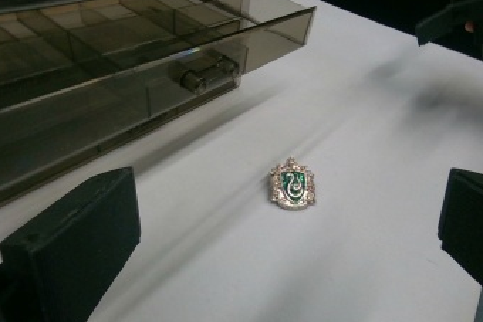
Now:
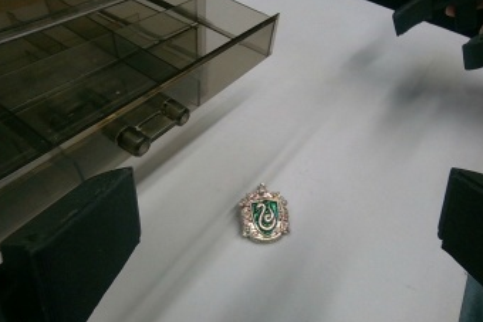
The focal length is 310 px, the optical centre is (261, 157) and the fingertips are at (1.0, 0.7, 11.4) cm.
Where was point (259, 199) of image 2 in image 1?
[288, 169]
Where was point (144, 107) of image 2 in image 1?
[201, 59]
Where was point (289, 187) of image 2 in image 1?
[315, 166]
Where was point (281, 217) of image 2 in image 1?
[308, 188]
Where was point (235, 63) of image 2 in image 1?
[275, 44]
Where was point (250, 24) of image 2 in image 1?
[289, 12]
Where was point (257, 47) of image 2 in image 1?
[294, 38]
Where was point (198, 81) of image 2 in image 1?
[246, 48]
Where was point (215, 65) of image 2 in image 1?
[259, 40]
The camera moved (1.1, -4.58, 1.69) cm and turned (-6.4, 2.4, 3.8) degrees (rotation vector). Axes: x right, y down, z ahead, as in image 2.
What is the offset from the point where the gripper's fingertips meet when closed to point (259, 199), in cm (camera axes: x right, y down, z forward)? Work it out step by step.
In image 1: (288, 169)
Lens distortion: small
Without the rotation = (288, 169) rotated by (6.4, -2.4, -3.8) degrees = (275, 133)
Parallax in y = 133 - 199 = -66 px
Pixels from centre = 133 - 157 = -24 px
Depth = (focal length * move down - pixels from centre * move ahead) / parallax = (310 * (-4.58) - (-24) * 1.69) / (-66) = (-1419.8 - (-40.56)) / (-66) = -1379.24 / (-66) = 20.9 cm
Right of the camera = (x - centre x) * depth / focal length = (259 - 261) * 20.9 / 310 = -0.1 cm
Down from the camera = (y - centre y) * depth / focal length = (199 - 157) * 20.9 / 310 = 2.8 cm
Offset = (right, down, depth) - fingertips = (-0.1, 2.8, 20.9) - (1.0, 0.7, 11.4) = (-1.1, 2.1, 9.5) cm
Between the fingers? no
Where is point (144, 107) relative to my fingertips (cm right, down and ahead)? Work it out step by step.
In image 1: (201, 59)
Lens distortion: small
Without the rotation = (201, 59) rotated by (6.4, -2.4, -3.8) degrees = (177, 23)
Parallax in y = 23 - 107 = -84 px
Pixels from centre = 23 - 157 = -134 px
Depth = (focal length * move down - pixels from centre * move ahead) / parallax = (310 * (-4.58) - (-134) * 1.69) / (-84) = (-1419.8 - (-226.46)) / (-84) = -1193.34 / (-84) = 14.2 cm
Right of the camera = (x - centre x) * depth / focal length = (144 - 261) * 14.2 / 310 = -5.4 cm
Down from the camera = (y - centre y) * depth / focal length = (107 - 157) * 14.2 / 310 = -2.3 cm
Offset = (right, down, depth) - fingertips = (-5.4, -2.3, 14.2) - (1.0, 0.7, 11.4) = (-6.4, -3.0, 2.8) cm
Between the fingers? no
